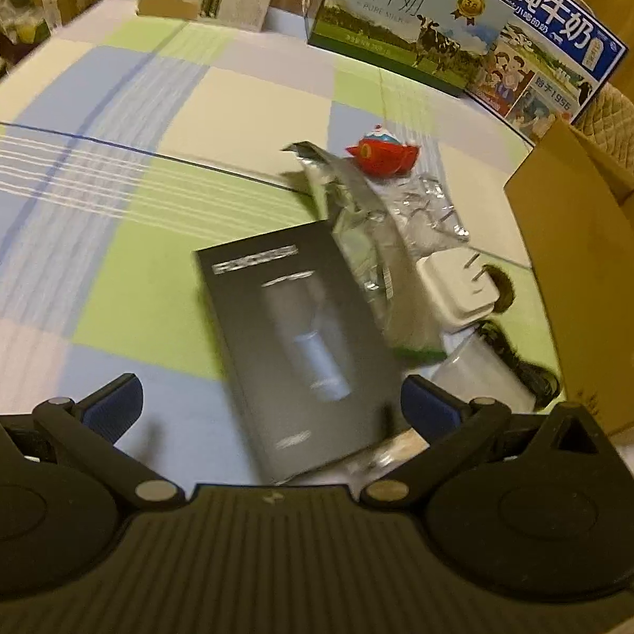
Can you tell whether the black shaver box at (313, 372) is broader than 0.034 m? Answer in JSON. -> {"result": true}
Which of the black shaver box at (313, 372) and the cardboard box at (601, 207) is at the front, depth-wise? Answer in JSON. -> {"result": "black shaver box"}
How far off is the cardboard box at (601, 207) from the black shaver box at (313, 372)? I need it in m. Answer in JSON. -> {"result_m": 0.324}
